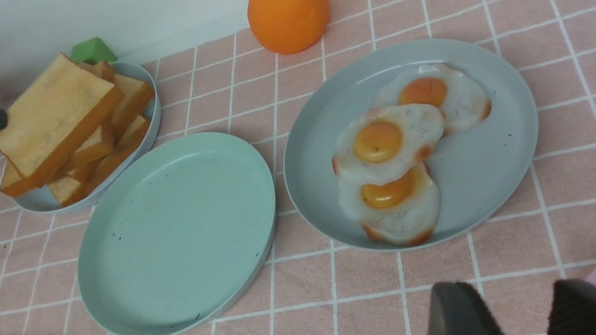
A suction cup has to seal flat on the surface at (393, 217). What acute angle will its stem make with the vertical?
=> 6 deg
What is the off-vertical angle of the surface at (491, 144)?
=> 89 deg
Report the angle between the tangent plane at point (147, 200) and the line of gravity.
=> 88 deg
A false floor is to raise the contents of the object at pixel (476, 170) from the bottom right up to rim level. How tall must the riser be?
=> 0.6 in
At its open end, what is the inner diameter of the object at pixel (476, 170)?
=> 6.8 in
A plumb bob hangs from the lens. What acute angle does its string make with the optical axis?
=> 41 deg
